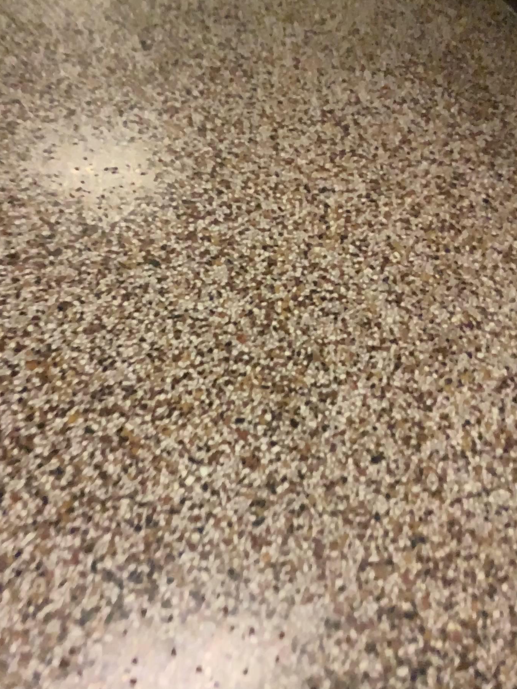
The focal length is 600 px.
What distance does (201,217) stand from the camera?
1629 mm

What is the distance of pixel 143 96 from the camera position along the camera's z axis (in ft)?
6.33

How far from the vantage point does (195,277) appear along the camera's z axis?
59.1 inches

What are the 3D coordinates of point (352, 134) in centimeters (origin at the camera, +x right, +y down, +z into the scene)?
(30, -67, 192)

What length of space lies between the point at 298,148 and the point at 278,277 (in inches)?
21.3

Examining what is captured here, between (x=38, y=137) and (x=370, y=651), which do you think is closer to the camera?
(x=370, y=651)

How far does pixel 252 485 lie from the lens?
1195 millimetres

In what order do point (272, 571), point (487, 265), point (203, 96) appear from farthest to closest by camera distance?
1. point (203, 96)
2. point (487, 265)
3. point (272, 571)

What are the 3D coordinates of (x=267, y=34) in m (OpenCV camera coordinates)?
(0.03, -1.15, 2.23)

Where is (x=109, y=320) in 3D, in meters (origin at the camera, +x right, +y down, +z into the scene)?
(-0.35, -0.06, 1.40)

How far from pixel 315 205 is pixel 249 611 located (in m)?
1.09

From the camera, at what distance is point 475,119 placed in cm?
204

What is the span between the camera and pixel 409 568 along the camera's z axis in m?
1.13

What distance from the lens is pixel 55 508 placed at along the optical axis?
1126mm

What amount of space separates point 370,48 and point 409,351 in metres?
1.38

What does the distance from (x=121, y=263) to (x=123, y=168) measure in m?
0.37

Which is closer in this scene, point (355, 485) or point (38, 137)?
point (355, 485)

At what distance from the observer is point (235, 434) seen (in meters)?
1.26

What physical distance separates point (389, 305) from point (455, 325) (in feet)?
0.55

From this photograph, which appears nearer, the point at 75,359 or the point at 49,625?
the point at 49,625

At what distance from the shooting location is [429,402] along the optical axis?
1.35 meters

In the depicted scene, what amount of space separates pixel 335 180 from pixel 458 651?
1.26 metres

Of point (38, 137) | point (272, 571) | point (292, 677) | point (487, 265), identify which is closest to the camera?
point (292, 677)
